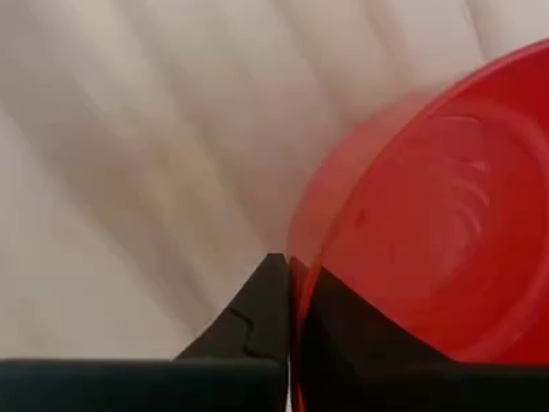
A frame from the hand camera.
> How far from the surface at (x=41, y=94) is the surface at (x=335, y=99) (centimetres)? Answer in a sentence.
Measured point to point, the surface at (x=335, y=99) and the surface at (x=41, y=94) are 9.6 centimeters apart.
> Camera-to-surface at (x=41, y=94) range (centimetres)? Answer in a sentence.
The surface at (x=41, y=94) has a depth from the camera of 13.4 centimeters.
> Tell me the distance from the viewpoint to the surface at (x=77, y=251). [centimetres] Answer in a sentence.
The range from the camera to the surface at (x=77, y=251) is 14.8 centimeters.
